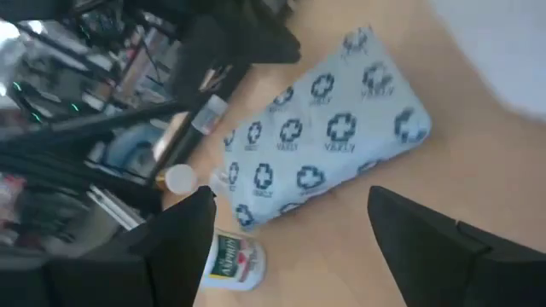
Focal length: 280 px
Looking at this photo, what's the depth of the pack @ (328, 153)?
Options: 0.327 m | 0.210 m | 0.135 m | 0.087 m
0.210 m
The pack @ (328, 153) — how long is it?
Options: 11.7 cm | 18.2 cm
18.2 cm
